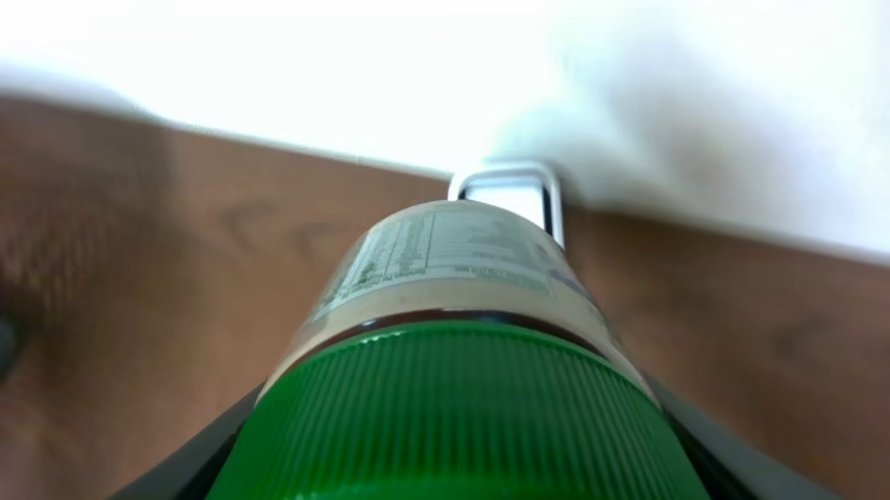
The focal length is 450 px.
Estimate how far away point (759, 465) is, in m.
0.059
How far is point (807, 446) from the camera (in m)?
0.333
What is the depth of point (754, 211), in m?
0.378
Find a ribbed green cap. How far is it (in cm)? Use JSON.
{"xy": [462, 410], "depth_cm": 5.6}
